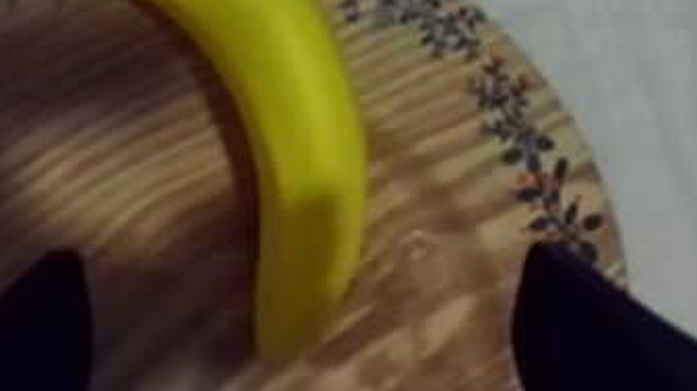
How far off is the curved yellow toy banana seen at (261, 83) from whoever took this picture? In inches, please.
The curved yellow toy banana seen at (261, 83) has a depth from the camera of 8.3 inches.
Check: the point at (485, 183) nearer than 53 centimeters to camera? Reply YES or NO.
YES
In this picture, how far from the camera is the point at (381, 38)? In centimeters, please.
The point at (381, 38) lies at roughly 25.2 centimeters from the camera.
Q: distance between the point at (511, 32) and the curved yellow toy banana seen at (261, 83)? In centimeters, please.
As the crow flies, the point at (511, 32) to the curved yellow toy banana seen at (261, 83) is 11.0 centimeters.
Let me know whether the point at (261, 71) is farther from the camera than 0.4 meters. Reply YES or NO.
NO
